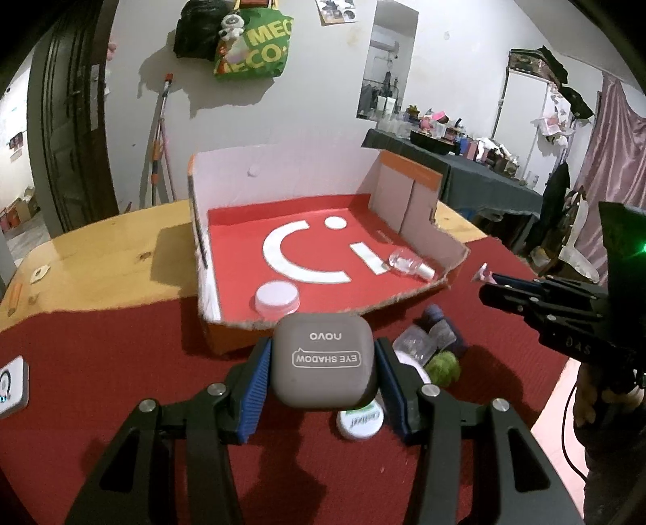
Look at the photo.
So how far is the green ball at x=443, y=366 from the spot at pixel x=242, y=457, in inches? Going straight from the green ball at x=443, y=366 to the spot at pixel x=242, y=457 covers 6.3 in.
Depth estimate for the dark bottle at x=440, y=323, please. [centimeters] Relative to the camera, the dark bottle at x=440, y=323 sits at a depth of 20.5 cm.
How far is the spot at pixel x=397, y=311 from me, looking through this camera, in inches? Along the camera's viewing axis, the spot at pixel x=397, y=311 is 9.6 in out.
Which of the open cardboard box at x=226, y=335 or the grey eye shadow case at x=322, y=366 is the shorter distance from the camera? Of the two, the open cardboard box at x=226, y=335 and the grey eye shadow case at x=322, y=366, the one nearest the camera is the grey eye shadow case.
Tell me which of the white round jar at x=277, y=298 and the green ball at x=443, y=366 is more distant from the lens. When the white round jar at x=277, y=298 and the green ball at x=443, y=366 are compared by camera distance, the farther is the white round jar.
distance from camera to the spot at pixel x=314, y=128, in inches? Along the camera's viewing axis, the spot at pixel x=314, y=128 is 45.8 in out.
